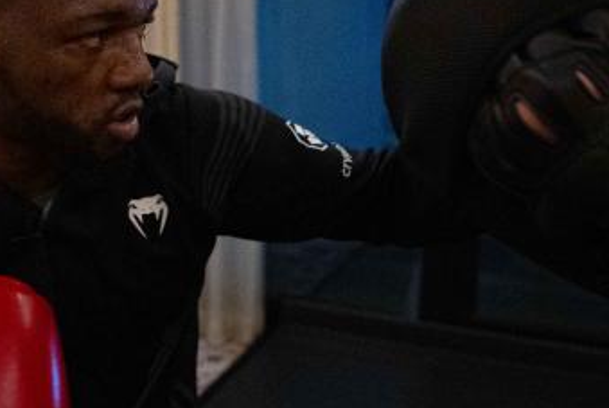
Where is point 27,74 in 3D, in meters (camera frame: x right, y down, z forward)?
(-0.31, -0.14, 0.94)

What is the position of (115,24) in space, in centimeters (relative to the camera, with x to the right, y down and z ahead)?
(-21, -20, 95)

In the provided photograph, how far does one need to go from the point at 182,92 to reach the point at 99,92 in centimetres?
24

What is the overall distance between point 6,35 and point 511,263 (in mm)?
2900

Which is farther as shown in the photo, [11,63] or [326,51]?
[326,51]

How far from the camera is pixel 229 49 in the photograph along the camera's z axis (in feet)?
10.1

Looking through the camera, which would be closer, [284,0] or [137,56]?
[137,56]

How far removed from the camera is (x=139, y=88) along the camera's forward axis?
38.7 inches

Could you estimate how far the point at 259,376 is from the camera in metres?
3.02

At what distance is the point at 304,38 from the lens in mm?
3559

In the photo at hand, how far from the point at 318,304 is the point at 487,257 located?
2.33ft

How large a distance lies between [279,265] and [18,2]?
275cm

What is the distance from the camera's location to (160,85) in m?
1.14

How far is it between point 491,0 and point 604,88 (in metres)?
0.11

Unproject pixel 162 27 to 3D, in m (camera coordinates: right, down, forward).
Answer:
(-0.49, -0.61, 3.00)

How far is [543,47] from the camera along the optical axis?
0.67m

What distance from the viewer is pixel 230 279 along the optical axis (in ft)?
10.8

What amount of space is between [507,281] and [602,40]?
117 inches

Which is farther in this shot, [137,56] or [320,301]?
[320,301]

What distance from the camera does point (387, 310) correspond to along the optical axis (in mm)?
3400

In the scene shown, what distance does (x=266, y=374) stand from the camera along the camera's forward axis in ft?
9.98

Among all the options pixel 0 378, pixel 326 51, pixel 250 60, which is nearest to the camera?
pixel 0 378

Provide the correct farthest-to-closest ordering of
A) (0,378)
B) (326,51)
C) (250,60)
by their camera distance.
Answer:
1. (326,51)
2. (250,60)
3. (0,378)
